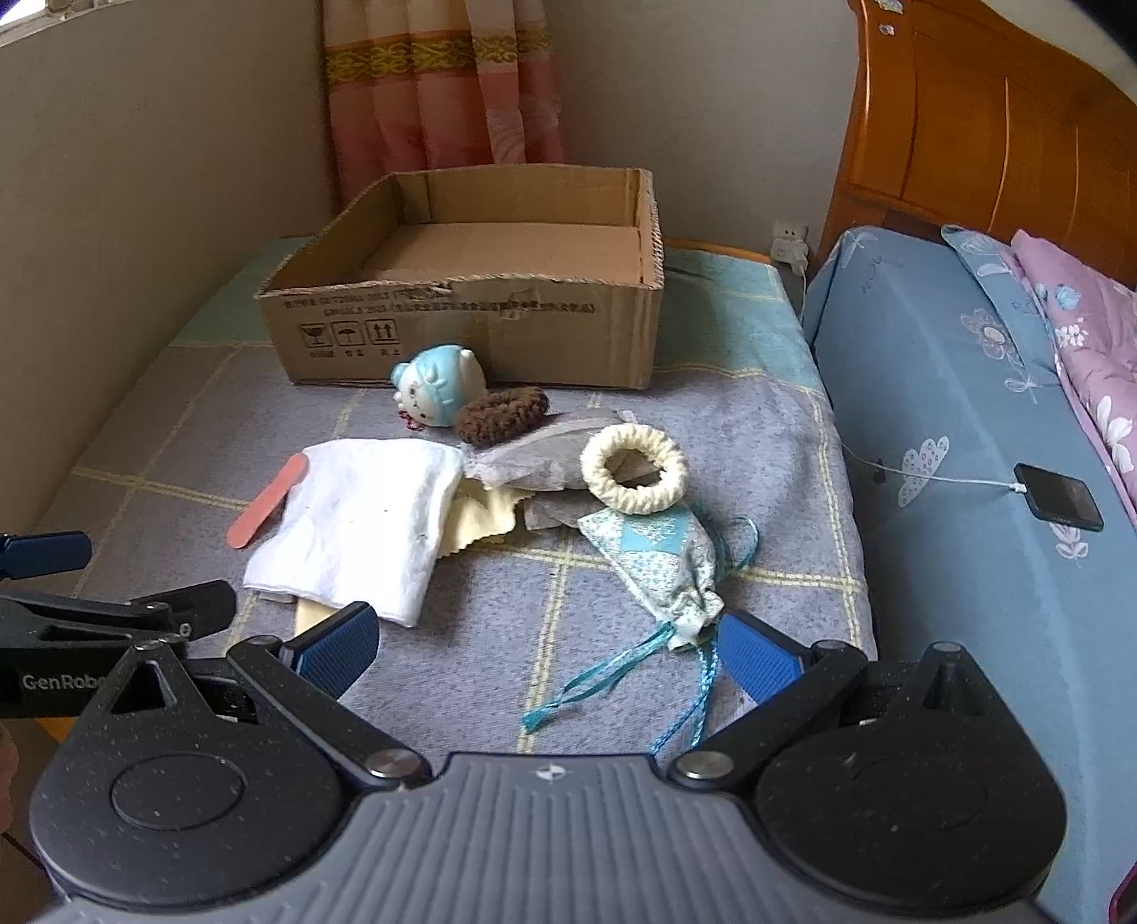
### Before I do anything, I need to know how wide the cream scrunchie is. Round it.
Approximately 5 centimeters.

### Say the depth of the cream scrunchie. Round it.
The depth is 23 centimeters.

